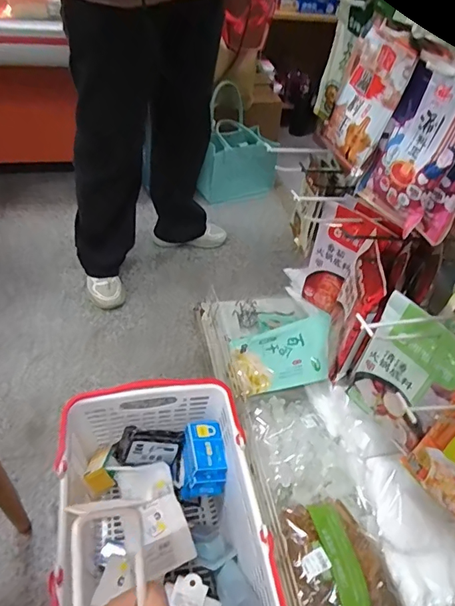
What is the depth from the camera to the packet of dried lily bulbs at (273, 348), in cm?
93.7
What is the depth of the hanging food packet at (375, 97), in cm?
57.5
